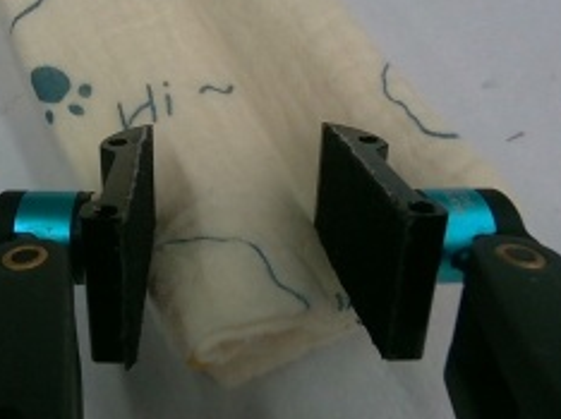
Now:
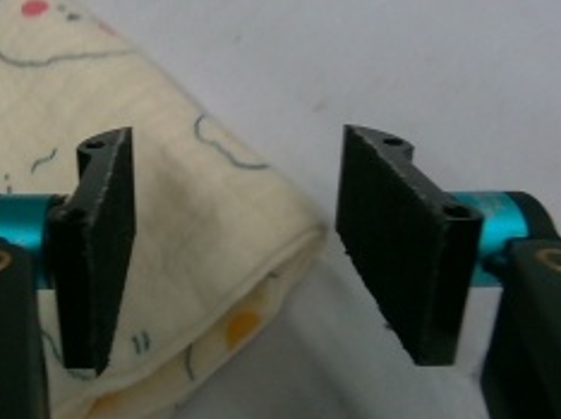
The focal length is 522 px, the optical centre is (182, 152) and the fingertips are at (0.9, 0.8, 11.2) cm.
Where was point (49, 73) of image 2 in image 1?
out of view
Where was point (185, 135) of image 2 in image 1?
[371, 89]
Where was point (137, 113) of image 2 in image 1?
[322, 55]
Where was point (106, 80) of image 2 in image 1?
[288, 6]
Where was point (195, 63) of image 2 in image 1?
[358, 1]
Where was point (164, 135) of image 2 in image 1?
[349, 86]
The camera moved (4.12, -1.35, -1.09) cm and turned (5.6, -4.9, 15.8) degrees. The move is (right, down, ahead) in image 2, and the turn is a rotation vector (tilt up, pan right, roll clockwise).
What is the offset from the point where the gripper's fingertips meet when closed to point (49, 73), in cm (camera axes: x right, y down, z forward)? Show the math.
Match in image 1: out of view, so can't triangulate
Depth ≈ 12.6 cm
Right of the camera = (x - centre x) × depth / focal length = (49 - 182) × 12.6 / 522 = -3.2 cm
Down from the camera = (y - centre y) × depth / focal length = (73 - 152) × 12.6 / 522 = -1.9 cm
From the fingertips = (right, down, depth) - fingertips = (-3.2, -1.9, 12.6) - (0.9, 0.8, 11.2) = (-4.1, -2.7, 1.4) cm
Between the fingers? no
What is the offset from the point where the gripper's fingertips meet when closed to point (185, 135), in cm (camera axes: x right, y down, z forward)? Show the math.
Match in image 1: (371, 89)
Lens distortion: small
With the camera's turn undone = (371, 89) rotated by (-5.6, 4.9, -15.8) degrees = (402, 82)
Shift in x = 402 - 185 = 217 px
Pixels from centre = 402 - 182 = 220 px
Depth = (focal length × move right - pixels from centre × move ahead) / shift = (522 × 4.12 - 220 × (-1.09)) / 217 = (2150.64 - (-239.8)) / 217 = 2390.44 / 217 = 11.0 cm
Right of the camera = (x - centre x) × depth / focal length = (185 - 182) × 11.0 / 522 = 0.1 cm
Down from the camera = (y - centre y) × depth / focal length = (135 - 152) × 11.0 / 522 = -0.4 cm
From the fingertips = (right, down, depth) - fingertips = (0.1, -0.4, 11.0) - (0.9, 0.8, 11.2) = (-0.8, -1.2, -0.2) cm
Between the fingers? maybe
